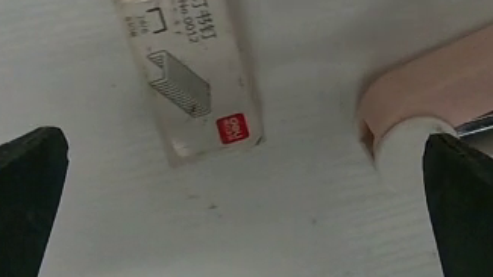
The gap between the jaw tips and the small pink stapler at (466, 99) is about 0.07m.
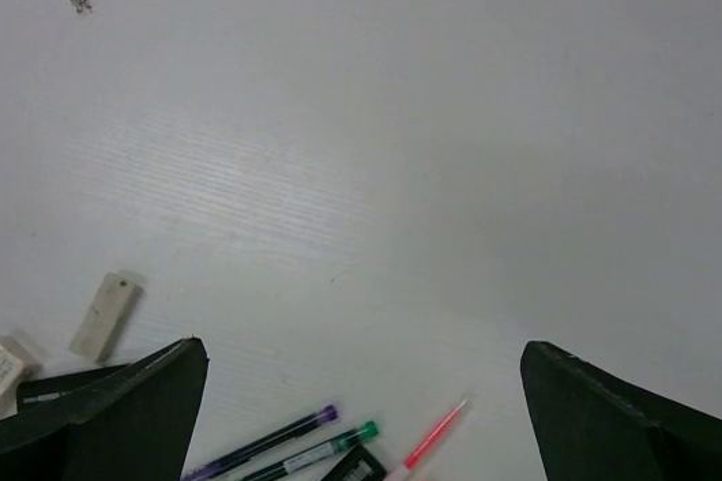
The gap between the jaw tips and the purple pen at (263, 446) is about 0.20m.
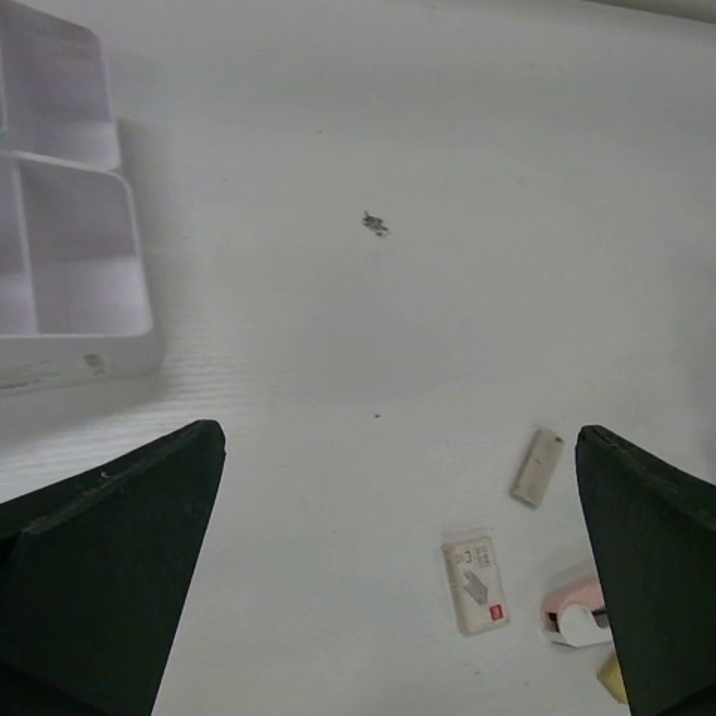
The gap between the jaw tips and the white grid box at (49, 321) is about 0.29m.
